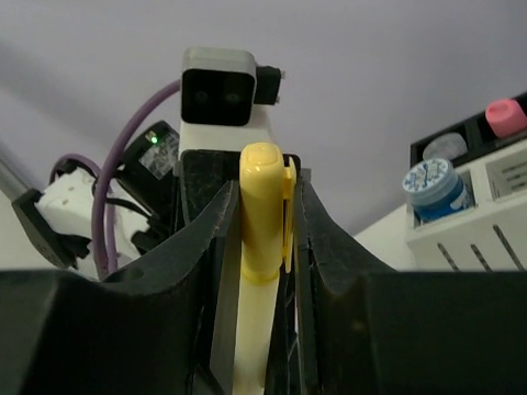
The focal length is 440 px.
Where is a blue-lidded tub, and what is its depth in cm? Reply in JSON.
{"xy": [435, 191], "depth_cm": 47.6}
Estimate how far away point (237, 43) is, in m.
0.708
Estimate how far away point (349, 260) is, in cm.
8.1
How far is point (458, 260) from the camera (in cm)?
47.6
